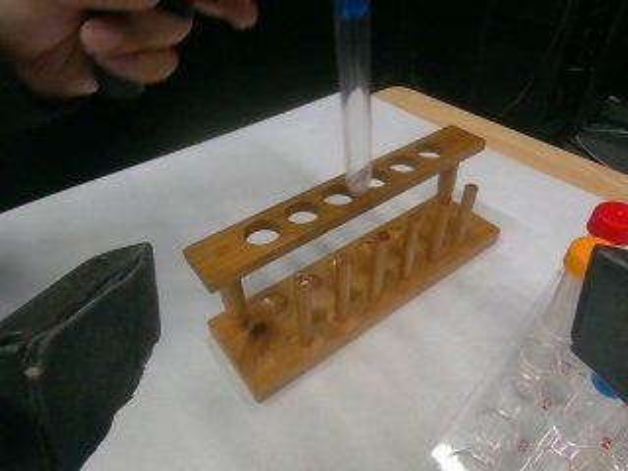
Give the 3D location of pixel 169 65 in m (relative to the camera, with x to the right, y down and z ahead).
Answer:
(-0.074, -0.087, 0.220)

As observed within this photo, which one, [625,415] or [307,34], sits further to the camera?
[307,34]

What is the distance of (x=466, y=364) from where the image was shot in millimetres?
280

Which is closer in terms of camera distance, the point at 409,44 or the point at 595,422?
the point at 595,422

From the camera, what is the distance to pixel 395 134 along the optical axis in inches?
20.58

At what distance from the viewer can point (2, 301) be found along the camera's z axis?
1.116ft

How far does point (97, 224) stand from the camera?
0.410m

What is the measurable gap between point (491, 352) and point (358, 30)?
0.224 meters

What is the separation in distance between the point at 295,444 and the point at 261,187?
26.8 cm

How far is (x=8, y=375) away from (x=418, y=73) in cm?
172.1

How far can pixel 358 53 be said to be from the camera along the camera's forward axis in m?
0.178

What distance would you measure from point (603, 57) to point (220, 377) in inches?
61.61

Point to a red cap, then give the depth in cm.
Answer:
[617, 222], 18.8 cm

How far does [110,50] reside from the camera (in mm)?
193

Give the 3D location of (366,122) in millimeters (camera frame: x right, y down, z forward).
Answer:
(25, -53, 201)

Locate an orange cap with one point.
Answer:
(585, 256)

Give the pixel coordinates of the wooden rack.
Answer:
[348, 256]

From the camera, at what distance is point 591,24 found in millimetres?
1404

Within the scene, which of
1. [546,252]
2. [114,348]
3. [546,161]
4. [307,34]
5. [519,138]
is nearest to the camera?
[114,348]

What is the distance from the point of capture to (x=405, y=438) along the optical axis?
245 millimetres
